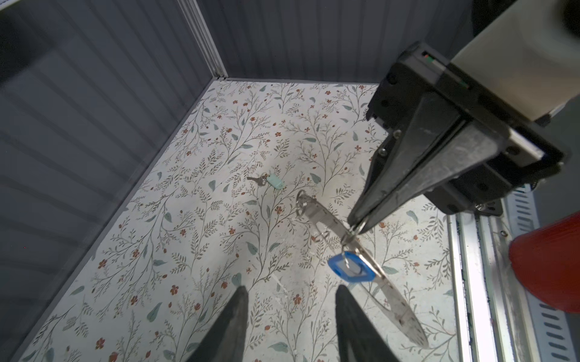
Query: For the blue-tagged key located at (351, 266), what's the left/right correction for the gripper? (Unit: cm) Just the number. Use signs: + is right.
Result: 4.1
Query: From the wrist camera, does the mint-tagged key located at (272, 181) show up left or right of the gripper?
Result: left
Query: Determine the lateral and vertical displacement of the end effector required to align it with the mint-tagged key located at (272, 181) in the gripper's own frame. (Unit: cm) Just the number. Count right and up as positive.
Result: [-3.5, -12.5]
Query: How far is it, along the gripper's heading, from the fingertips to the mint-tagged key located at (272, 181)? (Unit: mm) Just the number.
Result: 364
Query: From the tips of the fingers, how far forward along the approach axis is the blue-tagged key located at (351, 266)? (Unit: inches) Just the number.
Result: 1.3
